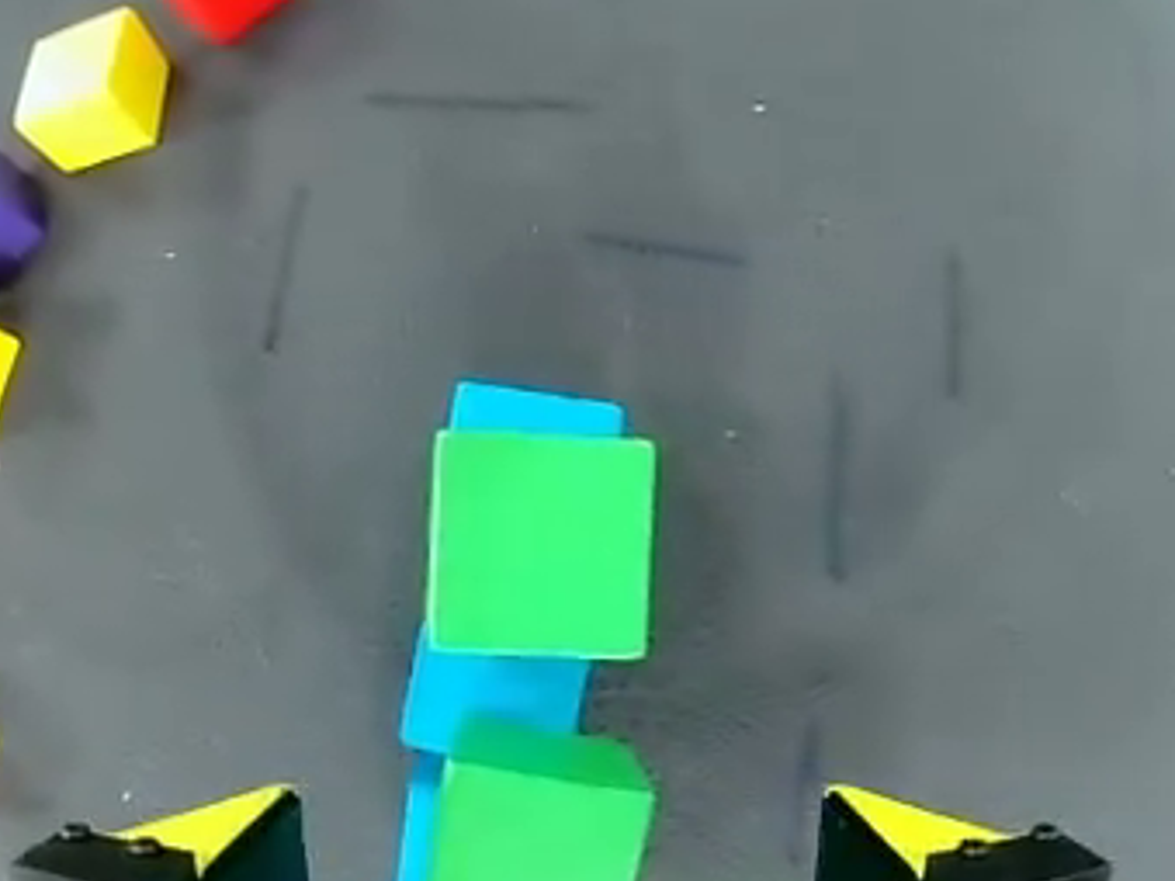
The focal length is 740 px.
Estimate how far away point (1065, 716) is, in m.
0.164
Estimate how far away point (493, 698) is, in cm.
12.5
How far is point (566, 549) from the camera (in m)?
0.098
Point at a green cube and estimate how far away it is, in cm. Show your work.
Location: (538, 574)
Endpoints: (430, 540), (648, 550)
Size in pixels = sqrt((648 - 430)^2 + (550 - 540)^2) = 218 px
Physical size: about 2.9 cm
Distance = focal length * physical size / size in pixels = 740 * 2.9 / 218 = 9.8 cm
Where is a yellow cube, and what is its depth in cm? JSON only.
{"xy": [91, 98], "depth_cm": 12.0}
